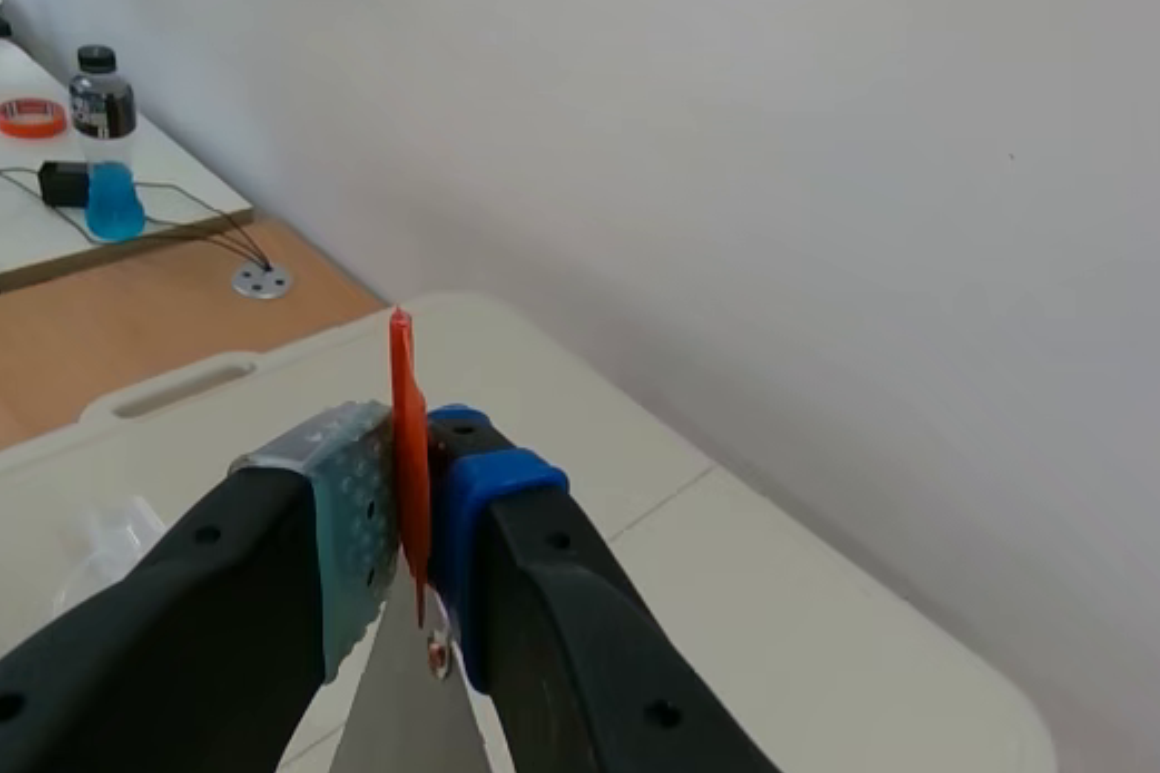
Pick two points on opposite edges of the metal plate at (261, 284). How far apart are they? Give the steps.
Physical size ≈ 7.0 cm
Edge pixels: (235, 278), (292, 284)
Size in the image = √((292 - 235)² + (284 - 278)²) = 57 px
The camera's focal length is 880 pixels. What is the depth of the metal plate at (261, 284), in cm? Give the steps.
Depth = focal length · physical size / size in the image = 880 · 7.0 / 57 = 108.1 cm
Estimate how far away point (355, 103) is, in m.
0.963
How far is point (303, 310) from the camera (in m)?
1.048
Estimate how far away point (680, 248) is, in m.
0.730
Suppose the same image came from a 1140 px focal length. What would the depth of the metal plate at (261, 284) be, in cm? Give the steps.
Depth = focal length · physical size / size in the image = 1140 · 7.0 / 57 = 140.0 cm
